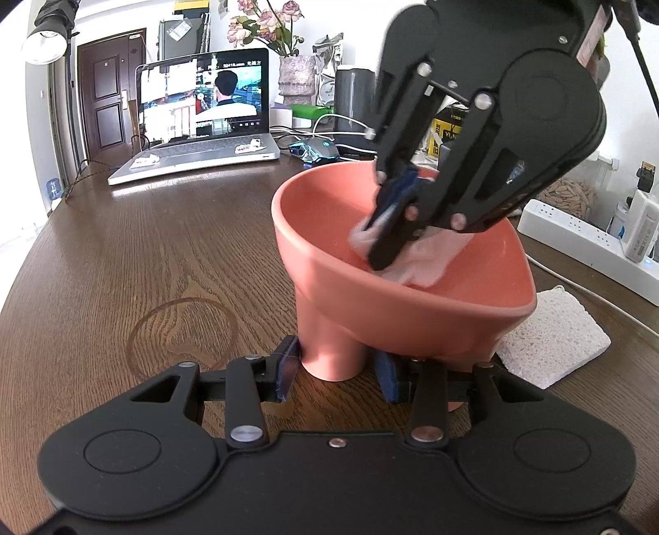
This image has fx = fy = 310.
[request] Does the camera see point x=306, y=251 at a greater distance than point x=146, y=213?
[reply] Nope
[request] For this image, determine the depth of point x=562, y=468. [cm] Number only.
[reply] 4.0
[request] Quick one: depth of point x=181, y=257 in cm? Number only.
[reply] 23.7
[request] I'd like the distance from the camera to point x=229, y=204. [cm] Number only.
[reply] 32.8
[request] Please compute the straight-line distance between point x=181, y=257 and point x=159, y=178. [cm] Number only.
[reply] 27.2
[request] How far from point x=559, y=250 is point x=306, y=251 in cm? Number only.
[reply] 32.3
